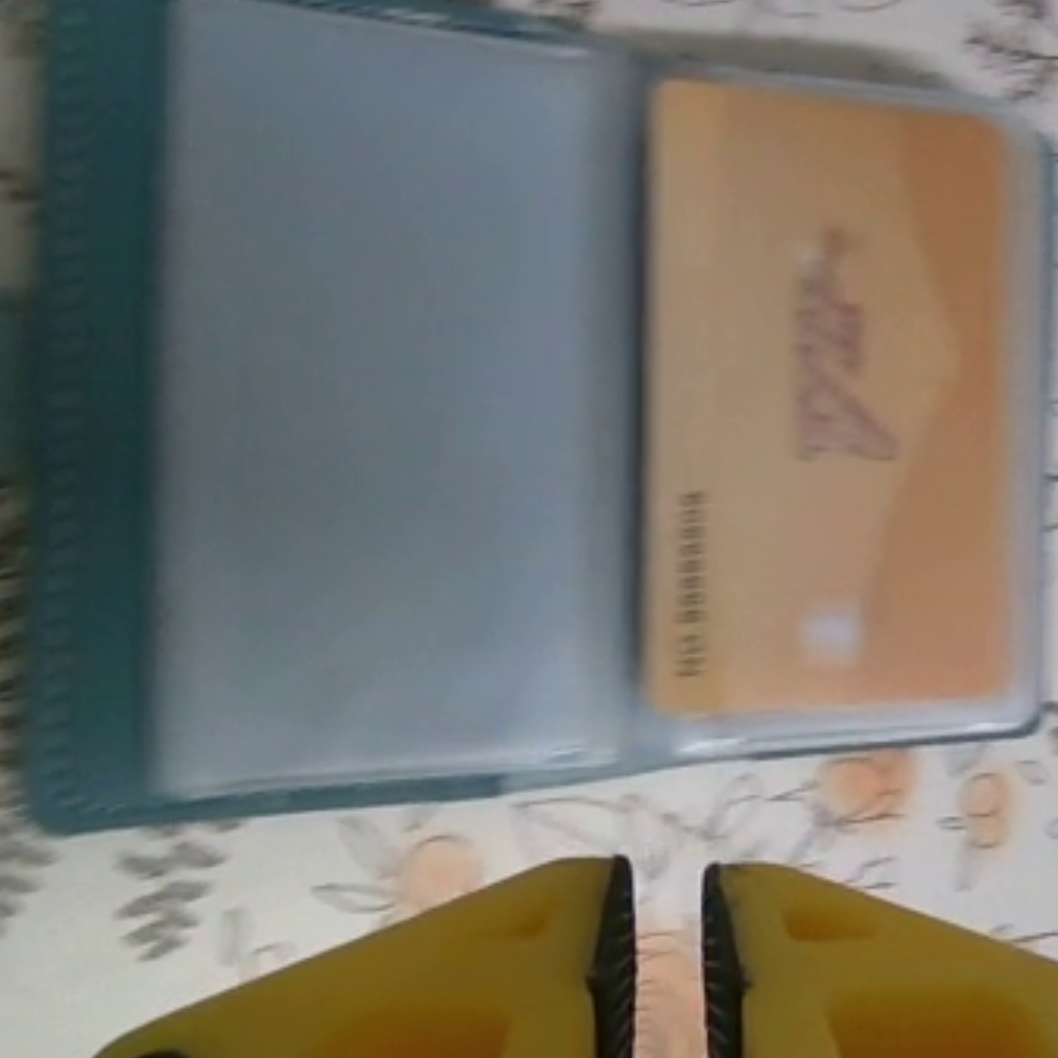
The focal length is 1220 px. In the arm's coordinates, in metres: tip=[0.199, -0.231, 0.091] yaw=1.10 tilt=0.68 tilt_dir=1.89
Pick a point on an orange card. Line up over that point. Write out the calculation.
Orange card: at (827, 439)
Spot straight below the gripper: (407, 752)
Gap right in the picture: about 0.058 m
Gap up in the picture: about 0.038 m
Picture right, in the arm's axes = (cos(yaw), sin(yaw)) = (cos(1.10), sin(1.10)) = (0.454, 0.891)
Picture up, in the arm's axes = (-sin(yaw), cos(yaw)) = (-0.891, 0.454)
Move = gap right * picture right + gap up * picture up = 0.058 * (0.454, 0.891) + 0.038 * (-0.891, 0.454) = (-0.008, 0.069) m
Target = tip + move = (0.199, -0.231) + (-0.008, 0.069) = (0.191, -0.162) m
Distance to move = sqrt((-0.008)^2 + 0.069^2) = 0.069 m
Already lined up (within 0.02 m)? 0.069 >= 0.02, so no
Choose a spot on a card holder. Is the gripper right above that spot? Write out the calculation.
Card holder: at (421, 389)
Spot straight below the gripper: (407, 752)
Gap right in the picture: about 0.002 m
Gap up in the picture: about 0.045 m
Picture right, in the arm's axes = (cos(yaw), sin(yaw)) = (cos(1.10), sin(1.10)) = (0.454, 0.891)
Picture up, in the arm's axes = (-sin(yaw), cos(yaw)) = (-0.891, 0.454)
Move = gap right * picture right + gap up * picture up = 0.002 * (0.454, 0.891) + 0.045 * (-0.891, 0.454) = (-0.039, 0.022) m
Target = tip + move = (0.199, -0.231) + (-0.039, 0.022) = (0.160, -0.209) m
Distance to move = sqrt((-0.039)^2 + 0.022^2) = 0.045 m
Lined up (within 0.02 m)? 0.045 >= 0.02, so no
